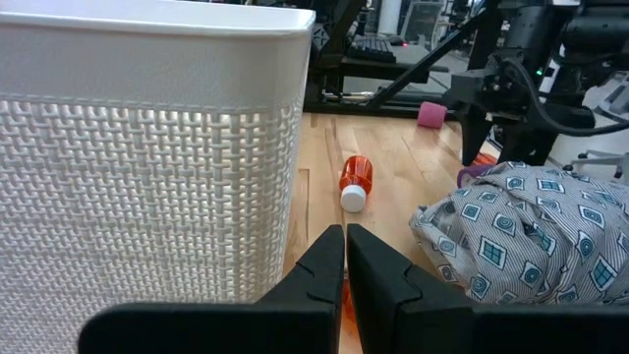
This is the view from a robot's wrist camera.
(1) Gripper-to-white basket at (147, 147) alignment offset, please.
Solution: left by 7.2 cm / up by 2.7 cm
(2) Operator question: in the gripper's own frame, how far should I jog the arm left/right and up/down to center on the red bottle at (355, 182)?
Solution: right by 3.6 cm / down by 8.4 cm
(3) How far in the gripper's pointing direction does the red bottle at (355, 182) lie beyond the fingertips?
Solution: roughly 27.9 cm
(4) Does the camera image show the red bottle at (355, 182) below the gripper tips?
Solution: no
